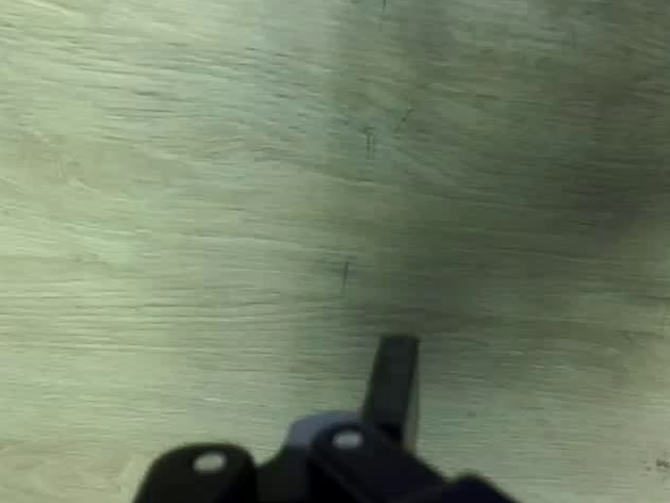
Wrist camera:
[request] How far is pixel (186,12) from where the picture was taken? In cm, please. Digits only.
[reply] 31.2
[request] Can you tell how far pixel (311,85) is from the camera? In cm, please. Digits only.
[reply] 31.8
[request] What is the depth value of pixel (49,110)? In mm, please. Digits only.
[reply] 334
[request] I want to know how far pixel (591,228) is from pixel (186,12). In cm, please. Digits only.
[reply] 18.5
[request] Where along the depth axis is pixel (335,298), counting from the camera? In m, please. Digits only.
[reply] 0.359
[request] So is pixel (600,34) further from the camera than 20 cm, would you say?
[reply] yep
